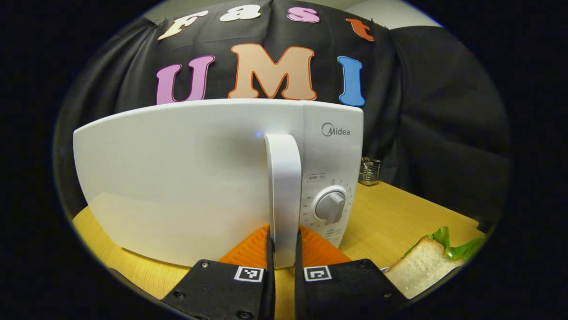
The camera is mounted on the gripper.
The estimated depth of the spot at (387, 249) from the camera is 17.8 centimeters.
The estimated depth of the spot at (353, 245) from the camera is 21.1 centimeters.
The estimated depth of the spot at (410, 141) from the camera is 63.4 centimeters.
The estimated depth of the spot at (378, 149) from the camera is 70.4 centimeters.
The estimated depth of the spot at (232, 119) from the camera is 10.7 centimeters.
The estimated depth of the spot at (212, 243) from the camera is 12.9 centimeters.
